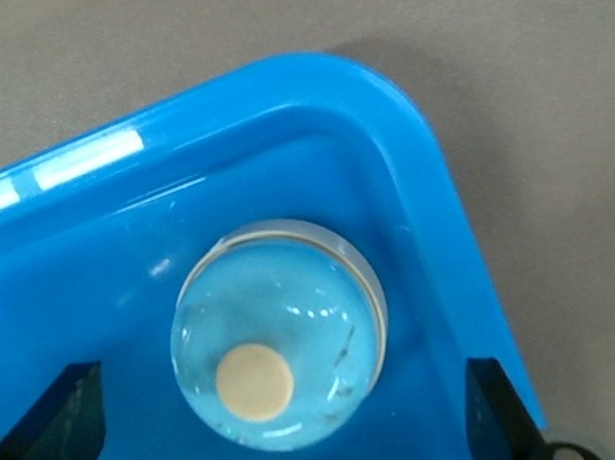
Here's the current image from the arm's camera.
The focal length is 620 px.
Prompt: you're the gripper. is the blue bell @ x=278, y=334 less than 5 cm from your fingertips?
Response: yep

